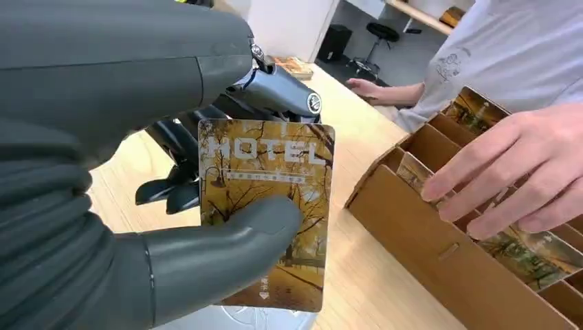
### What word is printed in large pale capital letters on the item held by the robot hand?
HOTEL

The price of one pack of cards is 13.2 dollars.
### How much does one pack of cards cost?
13.2 dollars

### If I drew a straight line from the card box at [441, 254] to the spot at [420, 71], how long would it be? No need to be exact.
Around 2.04 m

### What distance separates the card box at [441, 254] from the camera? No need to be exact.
Around 0.24 m

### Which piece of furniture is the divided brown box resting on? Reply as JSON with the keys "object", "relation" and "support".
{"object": "divided brown box", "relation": "on", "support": "table"}

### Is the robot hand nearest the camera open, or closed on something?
Closed on something

